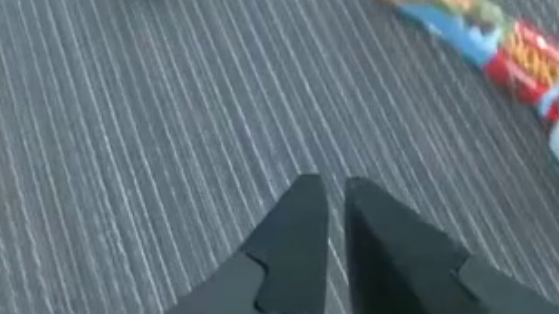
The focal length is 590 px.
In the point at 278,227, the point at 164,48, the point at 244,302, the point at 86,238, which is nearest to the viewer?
the point at 244,302

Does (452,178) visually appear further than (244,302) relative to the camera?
Yes

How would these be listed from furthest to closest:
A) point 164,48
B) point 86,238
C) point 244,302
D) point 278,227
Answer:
1. point 164,48
2. point 86,238
3. point 278,227
4. point 244,302

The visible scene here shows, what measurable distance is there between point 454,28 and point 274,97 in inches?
3.74

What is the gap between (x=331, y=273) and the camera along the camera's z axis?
26.2 centimetres

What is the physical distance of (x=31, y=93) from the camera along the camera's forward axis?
0.285 meters

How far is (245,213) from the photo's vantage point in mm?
271

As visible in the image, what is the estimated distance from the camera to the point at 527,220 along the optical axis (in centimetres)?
27.5

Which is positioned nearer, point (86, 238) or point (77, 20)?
point (86, 238)

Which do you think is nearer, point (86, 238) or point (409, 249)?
point (409, 249)

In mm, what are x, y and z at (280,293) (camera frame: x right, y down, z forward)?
(0, 15, 67)

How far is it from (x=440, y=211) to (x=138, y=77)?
0.158m

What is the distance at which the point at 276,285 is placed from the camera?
0.068 m

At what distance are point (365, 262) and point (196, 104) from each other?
20.5 centimetres

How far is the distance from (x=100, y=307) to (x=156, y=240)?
3.6cm

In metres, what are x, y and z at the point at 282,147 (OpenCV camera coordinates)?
(0.001, -0.005, 0.281)

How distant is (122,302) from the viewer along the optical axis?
10.08 inches

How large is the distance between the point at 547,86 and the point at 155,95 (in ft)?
0.620

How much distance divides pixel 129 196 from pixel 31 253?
0.048 meters

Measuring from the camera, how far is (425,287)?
70mm

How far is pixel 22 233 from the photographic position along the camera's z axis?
264 mm

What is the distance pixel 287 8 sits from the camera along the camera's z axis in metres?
0.305

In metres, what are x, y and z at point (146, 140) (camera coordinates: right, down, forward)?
(-0.063, -0.008, 0.279)
